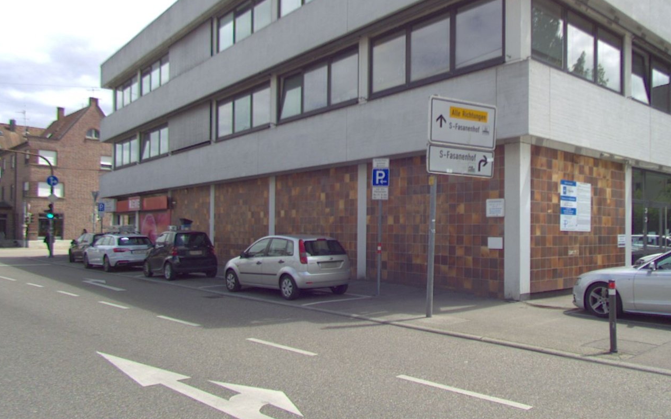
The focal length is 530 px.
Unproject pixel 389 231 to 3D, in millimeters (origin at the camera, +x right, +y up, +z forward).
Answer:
(1507, -581, 14371)

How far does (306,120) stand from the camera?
17.9 m

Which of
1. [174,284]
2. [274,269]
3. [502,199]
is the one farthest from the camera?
[174,284]

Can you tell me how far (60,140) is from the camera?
53.5 metres

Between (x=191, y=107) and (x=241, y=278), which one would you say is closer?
(x=241, y=278)

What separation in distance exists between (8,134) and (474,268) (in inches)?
3138

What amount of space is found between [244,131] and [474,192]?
39.6 feet

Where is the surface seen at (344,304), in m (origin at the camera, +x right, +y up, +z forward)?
(0.21, -2.00, 11.38)

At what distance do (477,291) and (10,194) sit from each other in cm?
5854

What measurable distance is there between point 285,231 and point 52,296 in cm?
736

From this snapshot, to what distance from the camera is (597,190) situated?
43.1ft

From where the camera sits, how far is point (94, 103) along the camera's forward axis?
55.7 metres

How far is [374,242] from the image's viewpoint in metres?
14.8

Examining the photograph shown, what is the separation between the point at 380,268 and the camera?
14662 millimetres

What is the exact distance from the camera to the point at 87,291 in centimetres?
1512

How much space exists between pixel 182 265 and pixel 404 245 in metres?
7.46

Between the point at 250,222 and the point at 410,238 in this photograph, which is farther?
the point at 250,222

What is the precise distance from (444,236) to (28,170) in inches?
1982

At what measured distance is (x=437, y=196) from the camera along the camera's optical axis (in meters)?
13.0

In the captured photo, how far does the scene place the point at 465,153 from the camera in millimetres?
9392

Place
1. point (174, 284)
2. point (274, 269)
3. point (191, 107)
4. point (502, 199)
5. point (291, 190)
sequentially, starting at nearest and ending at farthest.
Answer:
point (502, 199) < point (274, 269) < point (174, 284) < point (291, 190) < point (191, 107)

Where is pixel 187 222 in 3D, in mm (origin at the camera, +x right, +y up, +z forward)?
(-6968, -620, 26000)

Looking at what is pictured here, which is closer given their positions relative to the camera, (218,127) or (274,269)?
(274,269)
